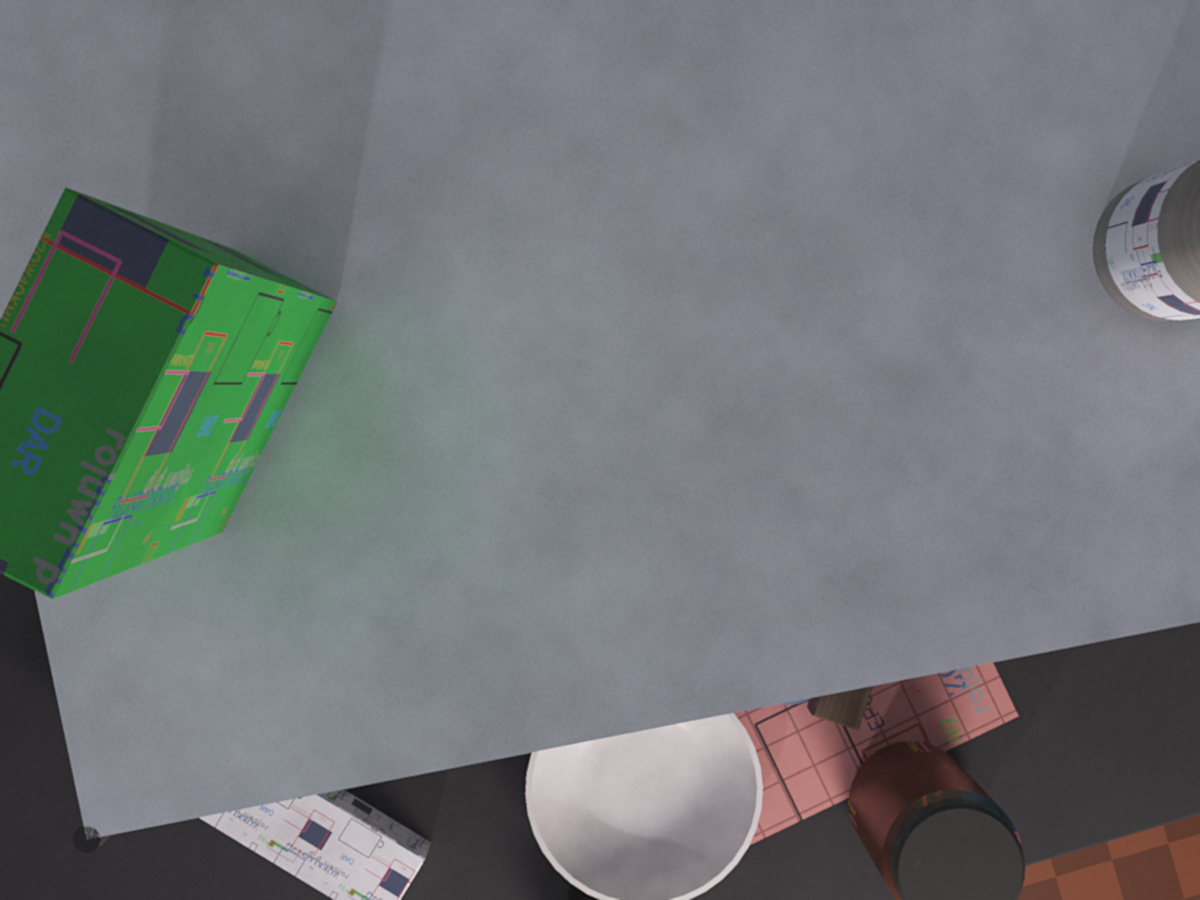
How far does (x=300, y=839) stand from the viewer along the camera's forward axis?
98.1 cm

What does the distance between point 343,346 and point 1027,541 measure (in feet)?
0.751

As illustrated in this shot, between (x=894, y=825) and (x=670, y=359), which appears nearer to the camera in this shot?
(x=670, y=359)

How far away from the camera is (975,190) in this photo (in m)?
0.576

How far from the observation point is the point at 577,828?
100.6 cm

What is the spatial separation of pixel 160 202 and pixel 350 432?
0.095 meters

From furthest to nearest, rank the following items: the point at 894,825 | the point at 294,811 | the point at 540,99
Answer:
the point at 294,811 > the point at 894,825 > the point at 540,99

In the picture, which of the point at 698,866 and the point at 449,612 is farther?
the point at 698,866

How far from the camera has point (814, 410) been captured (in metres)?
0.578

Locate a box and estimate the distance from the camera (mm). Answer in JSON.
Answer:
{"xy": [136, 391], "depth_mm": 397}

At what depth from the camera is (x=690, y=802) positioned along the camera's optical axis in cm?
101.2

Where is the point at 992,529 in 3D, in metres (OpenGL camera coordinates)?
(0.127, -0.026, -0.580)

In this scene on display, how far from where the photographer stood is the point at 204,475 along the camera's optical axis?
0.501 metres

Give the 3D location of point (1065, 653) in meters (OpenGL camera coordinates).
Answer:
(0.262, -0.115, -1.013)

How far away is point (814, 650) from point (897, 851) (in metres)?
0.326

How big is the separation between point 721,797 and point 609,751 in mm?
68

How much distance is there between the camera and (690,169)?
0.575 meters

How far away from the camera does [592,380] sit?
578 mm
